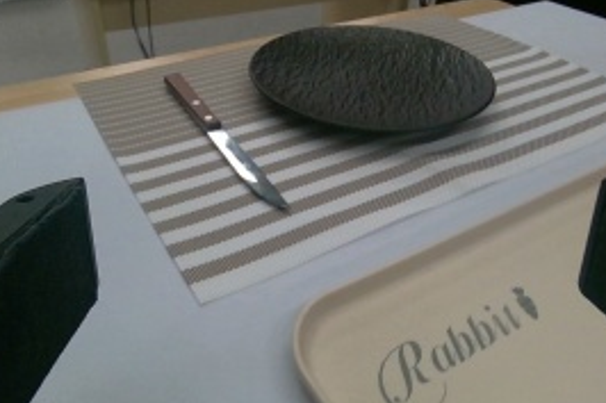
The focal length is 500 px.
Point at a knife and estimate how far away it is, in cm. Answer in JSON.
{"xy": [247, 169], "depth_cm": 33.9}
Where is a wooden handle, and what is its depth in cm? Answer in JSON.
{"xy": [183, 89], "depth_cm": 41.8}
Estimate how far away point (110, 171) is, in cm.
33.9
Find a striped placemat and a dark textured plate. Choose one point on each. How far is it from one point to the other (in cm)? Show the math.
Striped placemat: pixel (356, 181), depth ≈ 33.5 cm
Dark textured plate: pixel (379, 78), depth ≈ 44.6 cm
Offset across the image ≈ 10.1 cm
Depth offset = 44.6 - 33.5 = 11.1 cm
Straight-line distance = √(offset across the image² + depth offset²) = √(10.1² + 11.1²) = 15.0 cm
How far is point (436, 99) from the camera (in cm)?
41.0
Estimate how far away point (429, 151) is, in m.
0.364
